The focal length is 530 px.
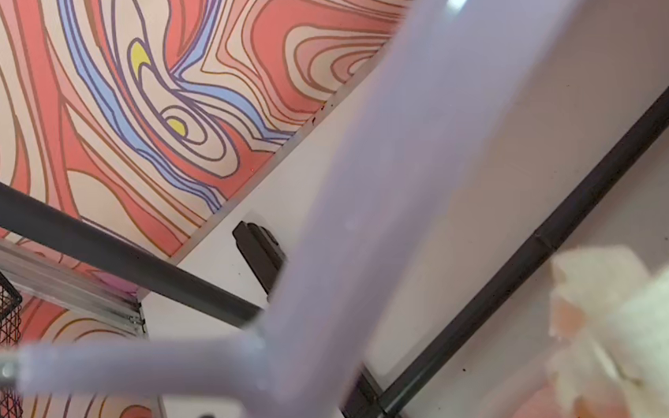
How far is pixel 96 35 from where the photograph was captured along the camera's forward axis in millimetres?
534

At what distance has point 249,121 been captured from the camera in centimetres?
69.6

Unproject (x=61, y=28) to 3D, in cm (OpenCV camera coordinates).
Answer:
(-29.4, -18.1, 51.0)

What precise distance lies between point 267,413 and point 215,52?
0.61 m

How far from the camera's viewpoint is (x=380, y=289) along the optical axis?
0.05 m

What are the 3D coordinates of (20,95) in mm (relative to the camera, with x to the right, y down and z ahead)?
(-352, -118, 530)

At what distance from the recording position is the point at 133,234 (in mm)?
718

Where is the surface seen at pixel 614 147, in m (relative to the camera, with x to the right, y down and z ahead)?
(0.228, -0.052, 0.498)

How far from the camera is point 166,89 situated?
2.008 feet

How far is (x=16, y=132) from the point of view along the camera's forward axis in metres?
0.55

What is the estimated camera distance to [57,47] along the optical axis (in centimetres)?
52.0

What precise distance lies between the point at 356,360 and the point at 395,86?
2.7 cm

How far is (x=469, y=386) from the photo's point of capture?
1.617ft

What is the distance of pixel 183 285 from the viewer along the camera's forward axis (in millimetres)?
381
